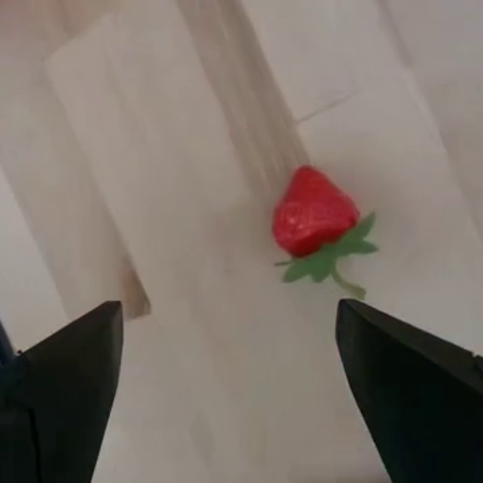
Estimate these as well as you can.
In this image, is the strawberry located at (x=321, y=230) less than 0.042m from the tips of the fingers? Nope.
